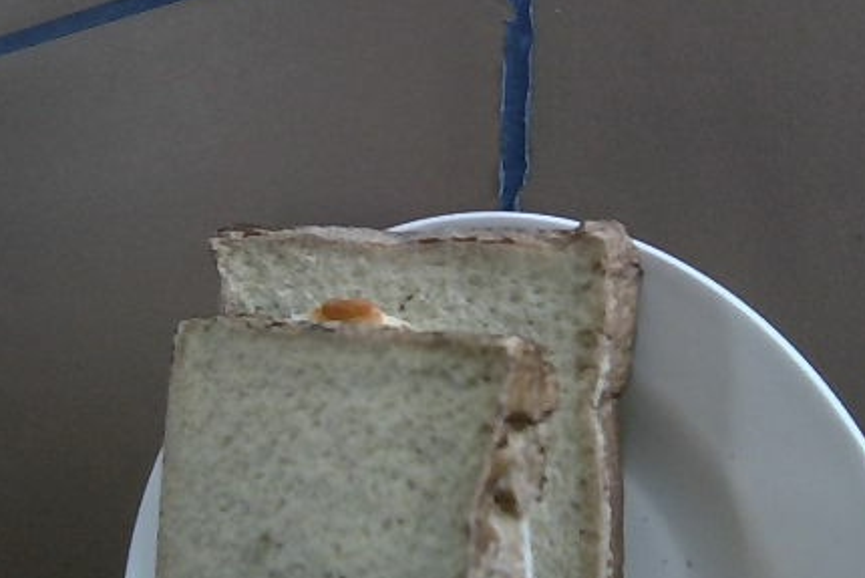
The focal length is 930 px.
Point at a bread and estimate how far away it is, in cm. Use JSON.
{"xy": [353, 470], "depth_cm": 15.2}
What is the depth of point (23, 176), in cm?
38.8
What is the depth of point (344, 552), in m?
0.151
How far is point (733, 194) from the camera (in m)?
0.232
